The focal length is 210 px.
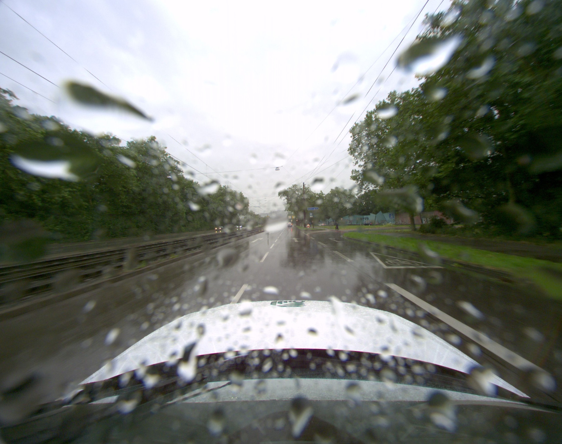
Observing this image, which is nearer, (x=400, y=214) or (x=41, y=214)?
(x=41, y=214)

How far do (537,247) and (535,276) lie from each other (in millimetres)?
8377

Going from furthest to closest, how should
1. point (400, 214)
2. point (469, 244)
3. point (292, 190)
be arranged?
point (400, 214), point (292, 190), point (469, 244)

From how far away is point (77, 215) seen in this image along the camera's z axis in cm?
2601

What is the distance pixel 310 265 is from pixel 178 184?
40257mm

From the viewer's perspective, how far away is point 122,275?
19.4 ft

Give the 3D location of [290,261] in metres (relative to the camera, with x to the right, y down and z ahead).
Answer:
(0.22, 1.56, 8.08)

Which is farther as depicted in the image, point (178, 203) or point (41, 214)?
point (178, 203)

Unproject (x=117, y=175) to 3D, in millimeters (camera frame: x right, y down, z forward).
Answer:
(-26273, -6980, 33003)

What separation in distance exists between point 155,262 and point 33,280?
118 inches

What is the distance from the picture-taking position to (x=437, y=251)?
344 inches

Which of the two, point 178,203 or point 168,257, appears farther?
point 178,203

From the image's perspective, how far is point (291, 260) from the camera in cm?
842

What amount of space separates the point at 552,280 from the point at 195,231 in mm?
63524

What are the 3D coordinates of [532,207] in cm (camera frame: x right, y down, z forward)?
(1366, -72, 1160)

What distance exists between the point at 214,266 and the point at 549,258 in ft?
41.5

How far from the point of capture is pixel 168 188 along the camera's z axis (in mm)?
38695

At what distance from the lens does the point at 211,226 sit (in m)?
72.1

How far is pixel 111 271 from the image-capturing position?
18.9 ft

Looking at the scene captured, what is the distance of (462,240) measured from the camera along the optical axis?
15.6m

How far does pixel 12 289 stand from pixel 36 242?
978 inches

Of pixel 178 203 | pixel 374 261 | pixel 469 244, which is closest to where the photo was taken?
pixel 374 261

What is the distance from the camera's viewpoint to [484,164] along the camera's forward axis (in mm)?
16299
